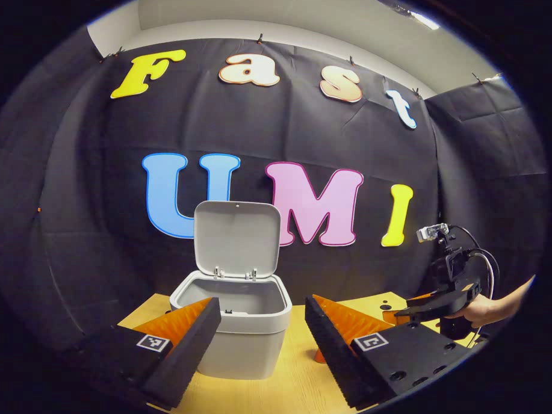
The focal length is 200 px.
camera range to the grey bin at column 233, row 333: 24cm
3D distance between the grey bin at column 233, row 333 and the spot at pixel column 303, row 257: 47cm
the spot at pixel column 213, row 185 camera depth: 58cm
